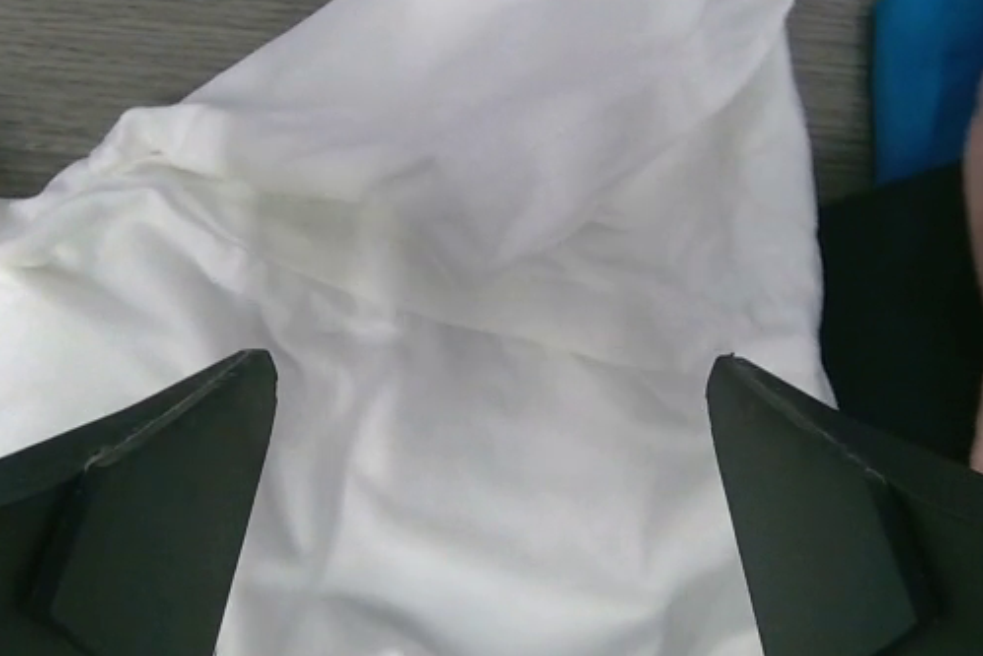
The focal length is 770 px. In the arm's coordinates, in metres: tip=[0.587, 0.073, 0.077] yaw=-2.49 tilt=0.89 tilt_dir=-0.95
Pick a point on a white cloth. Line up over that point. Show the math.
White cloth: pixel (491, 324)
Where the gripper would land: (482, 359)
Offset right in the picture ≈ 0.002 m
Offset up in the picture ≈ 0.009 m
Picture right, in the arm's axes = (cos(yaw), sin(yaw)) = (cos(-2.49), sin(-2.49)) = (-0.795, -0.606)
Picture up, in the arm's axes = (-sin(yaw), cos(yaw)) = (0.606, -0.795)
Move = offset right × picture right + offset up × picture up = 0.002 × (-0.795, -0.606) + 0.009 × (0.606, -0.795) = (0.004, -0.008) m
Goal = tip + move = (0.587, 0.073) + (0.004, -0.008) = (0.591, 0.065) m
Length of the move = √(0.004² + (-0.008)²) = 0.009 m
Lined up before moving (within 0.02 m)? 0.009 < 0.02, so yes
